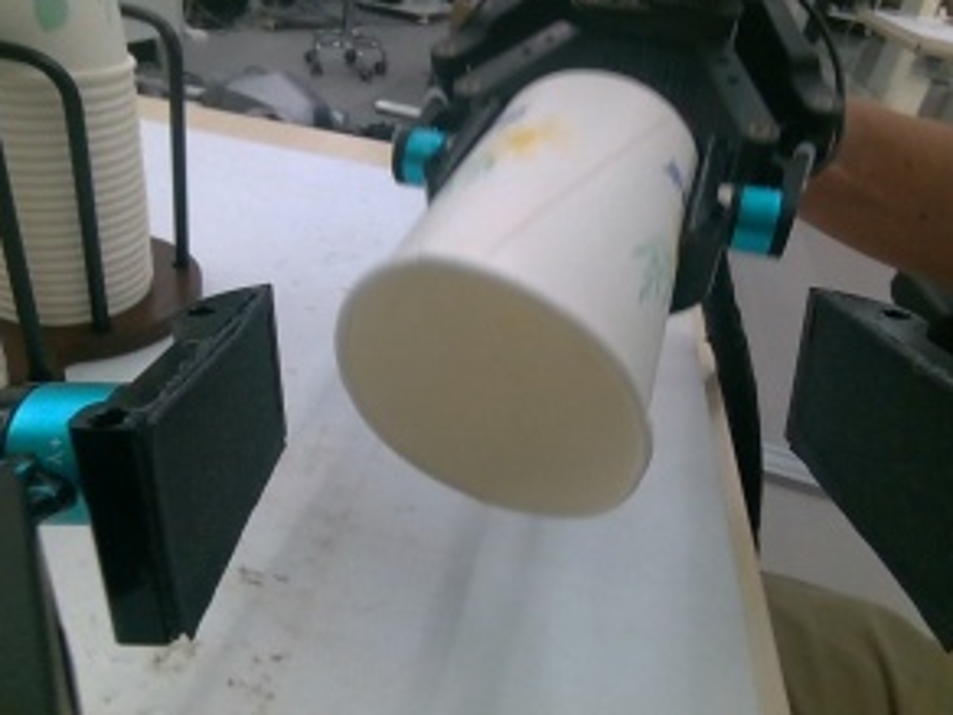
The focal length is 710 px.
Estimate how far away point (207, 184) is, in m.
0.490
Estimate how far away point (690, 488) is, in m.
0.293
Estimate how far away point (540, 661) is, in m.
0.217
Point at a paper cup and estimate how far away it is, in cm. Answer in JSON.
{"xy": [504, 324], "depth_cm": 11.7}
